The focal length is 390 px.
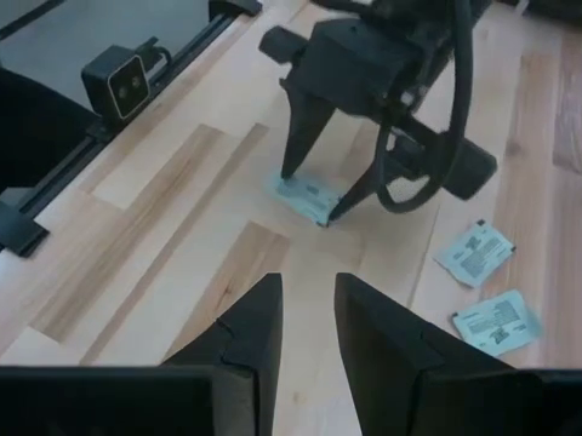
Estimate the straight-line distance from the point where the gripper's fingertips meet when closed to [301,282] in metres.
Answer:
0.174

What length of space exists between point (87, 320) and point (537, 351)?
30.2 cm

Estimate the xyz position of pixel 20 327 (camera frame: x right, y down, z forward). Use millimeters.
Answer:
(-173, 70, 240)

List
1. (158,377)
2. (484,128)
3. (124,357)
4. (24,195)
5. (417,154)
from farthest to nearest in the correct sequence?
(484,128), (24,195), (417,154), (124,357), (158,377)

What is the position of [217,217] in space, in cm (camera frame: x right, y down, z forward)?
(-5.7, 0.0, 30.4)

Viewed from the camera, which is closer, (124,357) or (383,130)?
(124,357)

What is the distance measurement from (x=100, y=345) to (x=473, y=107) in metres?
0.406

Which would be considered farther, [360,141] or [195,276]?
[360,141]

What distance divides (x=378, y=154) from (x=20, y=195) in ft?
0.890

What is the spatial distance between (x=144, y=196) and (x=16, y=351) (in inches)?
5.33

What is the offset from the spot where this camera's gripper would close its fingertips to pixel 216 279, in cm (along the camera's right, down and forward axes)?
(-5.8, 2.4, 16.6)

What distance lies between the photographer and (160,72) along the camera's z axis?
39.3cm

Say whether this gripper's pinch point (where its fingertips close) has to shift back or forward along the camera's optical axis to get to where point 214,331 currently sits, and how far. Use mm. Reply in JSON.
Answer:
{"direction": "back", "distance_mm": 39}

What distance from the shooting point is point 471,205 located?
341mm

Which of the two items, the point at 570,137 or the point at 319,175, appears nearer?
the point at 319,175

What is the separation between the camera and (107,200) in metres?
0.301

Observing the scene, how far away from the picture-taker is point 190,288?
0.881 ft

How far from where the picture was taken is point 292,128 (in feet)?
0.995

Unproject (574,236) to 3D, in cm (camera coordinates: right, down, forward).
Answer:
(23.3, 1.6, 33.4)

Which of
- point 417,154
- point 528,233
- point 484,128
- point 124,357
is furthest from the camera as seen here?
point 484,128

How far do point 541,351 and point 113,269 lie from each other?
0.985ft

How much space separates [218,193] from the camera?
31.8cm

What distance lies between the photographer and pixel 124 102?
32.9cm

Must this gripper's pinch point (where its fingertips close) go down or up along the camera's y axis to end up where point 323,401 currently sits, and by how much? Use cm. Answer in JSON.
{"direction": "down", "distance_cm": 9.2}

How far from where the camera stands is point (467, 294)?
0.958 ft

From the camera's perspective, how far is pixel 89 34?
5.992 ft

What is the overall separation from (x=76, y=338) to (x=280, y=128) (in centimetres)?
23.8
